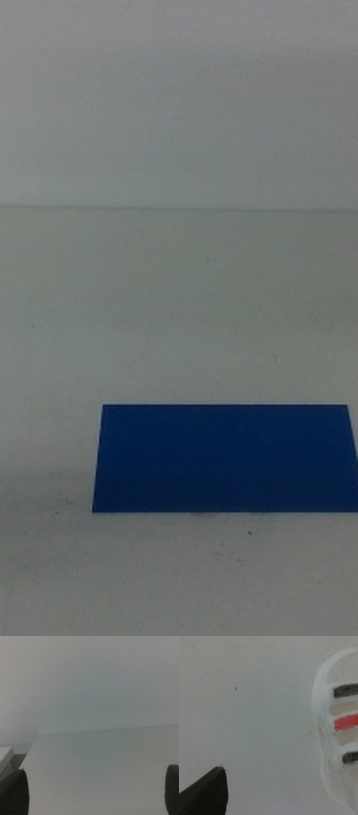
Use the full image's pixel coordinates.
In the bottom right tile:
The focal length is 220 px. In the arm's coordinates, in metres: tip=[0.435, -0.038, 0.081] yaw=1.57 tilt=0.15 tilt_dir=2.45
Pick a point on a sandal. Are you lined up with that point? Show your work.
Sandal: pixel (353, 750)
Going straight down, the gripper lands at: (282, 738)
Error right in the picture: about 0.051 m
Error up in the picture: about 0.000 m
Picture right, in the arm's axes = (cos(yaw), sin(yaw)) = (cos(1.57), sin(1.57)) = (0.001, 1.000)
Picture up, in the arm's axes = (-sin(yaw), cos(yaw)) = (-1.000, 0.001)
Move = error right * picture right + error up * picture up = 0.051 * (0.001, 1.000) + 0.000 * (-1.000, 0.001) = (0.000, 0.051) m
Target = tip + move = (0.435, -0.038) + (0.000, 0.051) = (0.435, 0.013) m
Length of the move = sqrt(0.000^2 + 0.051^2) = 0.051 m
Lined up (within 0.02 m)? 0.051 >= 0.02, so no
